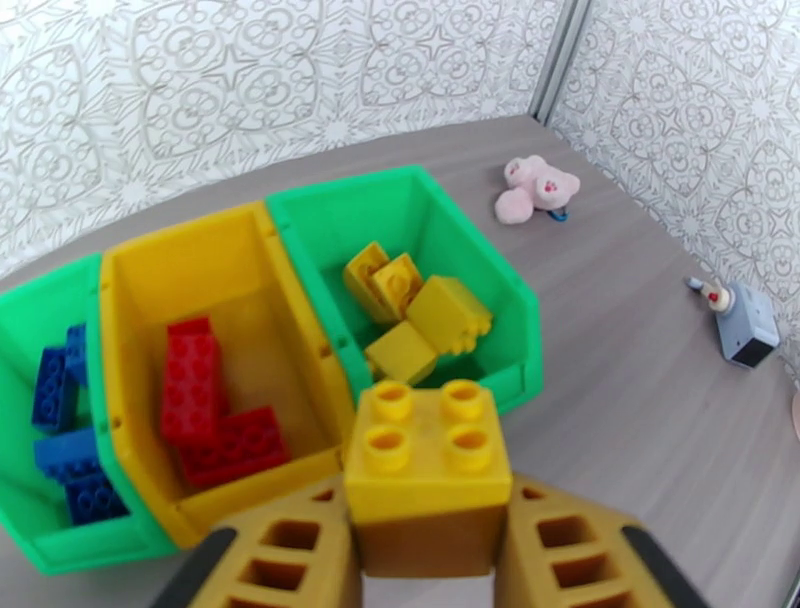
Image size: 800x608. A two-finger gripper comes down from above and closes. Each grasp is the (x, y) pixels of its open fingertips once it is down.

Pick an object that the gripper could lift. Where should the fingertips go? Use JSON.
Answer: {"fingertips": [[495, 181], [574, 209]]}

